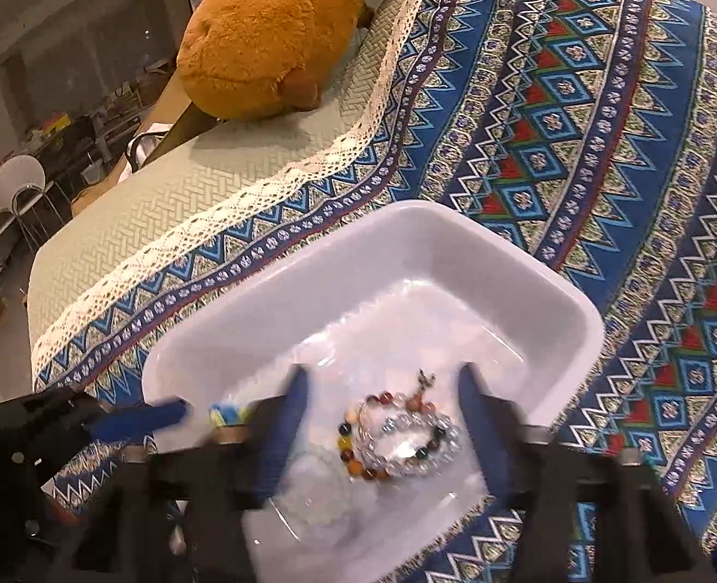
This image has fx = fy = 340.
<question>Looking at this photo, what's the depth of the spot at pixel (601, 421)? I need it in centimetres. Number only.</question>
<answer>18.8</answer>
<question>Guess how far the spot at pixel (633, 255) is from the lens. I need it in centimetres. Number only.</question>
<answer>18.2</answer>
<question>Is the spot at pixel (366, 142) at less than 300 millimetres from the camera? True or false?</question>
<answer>False.</answer>
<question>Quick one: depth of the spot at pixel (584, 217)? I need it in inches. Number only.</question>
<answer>8.2</answer>
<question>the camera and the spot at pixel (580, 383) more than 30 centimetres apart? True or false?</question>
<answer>False.</answer>
